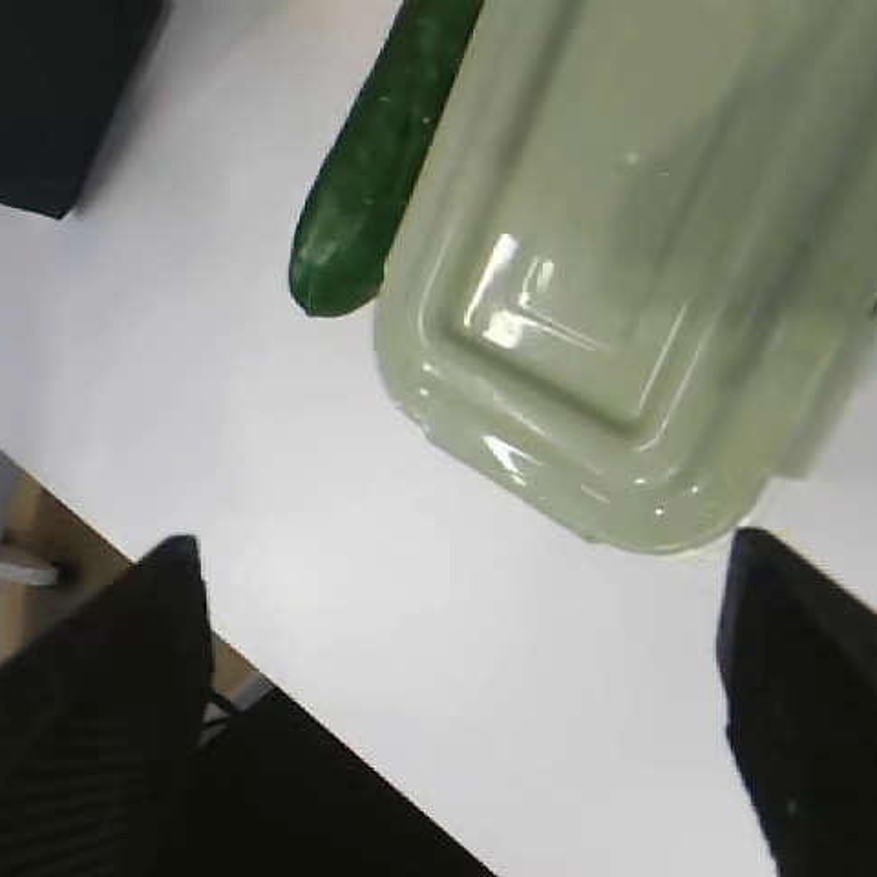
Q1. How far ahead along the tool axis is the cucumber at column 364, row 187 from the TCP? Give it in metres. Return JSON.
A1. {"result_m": 0.150}

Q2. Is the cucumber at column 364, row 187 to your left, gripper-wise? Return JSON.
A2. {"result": true}

